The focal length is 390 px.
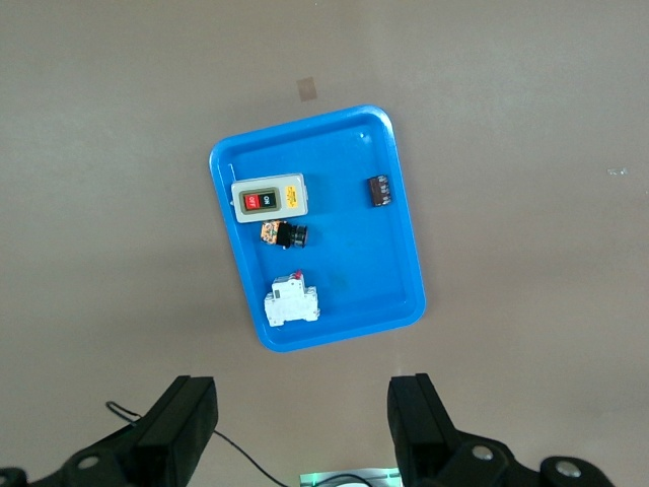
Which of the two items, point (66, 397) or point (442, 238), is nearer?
point (442, 238)

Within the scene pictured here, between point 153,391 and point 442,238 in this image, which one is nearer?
point 442,238

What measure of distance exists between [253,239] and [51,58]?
382 millimetres

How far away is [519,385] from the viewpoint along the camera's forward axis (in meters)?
0.659

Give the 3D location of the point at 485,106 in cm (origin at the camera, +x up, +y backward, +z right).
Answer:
(20.5, -56.5, 22.8)

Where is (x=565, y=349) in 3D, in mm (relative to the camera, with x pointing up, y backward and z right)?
(-168, -644, 393)

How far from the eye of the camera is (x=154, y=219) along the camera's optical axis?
600 mm

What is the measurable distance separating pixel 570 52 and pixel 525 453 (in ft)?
2.139

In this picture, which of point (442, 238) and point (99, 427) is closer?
point (442, 238)

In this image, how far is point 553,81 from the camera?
558 millimetres

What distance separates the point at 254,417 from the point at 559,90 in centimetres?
70.1

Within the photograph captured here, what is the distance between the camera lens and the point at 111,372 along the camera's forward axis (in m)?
0.655

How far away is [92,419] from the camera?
0.673m

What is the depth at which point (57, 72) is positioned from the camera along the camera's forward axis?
55.7 cm

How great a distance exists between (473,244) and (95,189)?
583mm

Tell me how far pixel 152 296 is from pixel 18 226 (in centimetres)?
22.9

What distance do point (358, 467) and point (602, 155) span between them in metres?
0.644

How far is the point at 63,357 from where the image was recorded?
0.649 meters

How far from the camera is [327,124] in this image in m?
0.553

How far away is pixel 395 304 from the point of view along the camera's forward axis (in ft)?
2.042

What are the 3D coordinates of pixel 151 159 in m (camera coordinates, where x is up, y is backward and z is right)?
(0.131, -0.582, -0.262)
